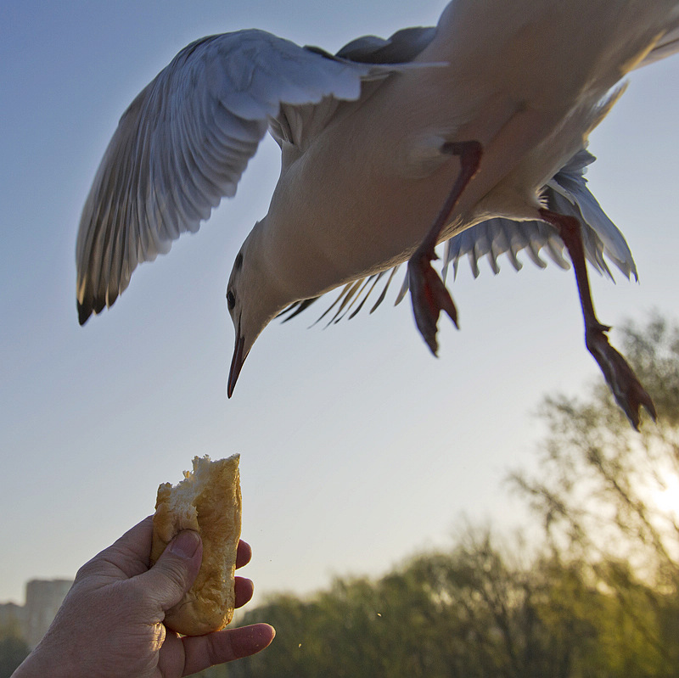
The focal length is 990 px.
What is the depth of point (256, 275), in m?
0.770
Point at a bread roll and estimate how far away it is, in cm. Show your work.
Pixel: (216, 532)
Opposite edges: (202, 634), (205, 456)
Size in pixels = √((205 − 202)² + (634 − 456)²) = 178 px
Physical size ≈ 12.0 cm
Distance from the camera = focal length × physical size / size in pixels = 990 × 12.0 / 178 = 66.7 cm
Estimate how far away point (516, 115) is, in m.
0.618
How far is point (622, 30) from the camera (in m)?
0.593
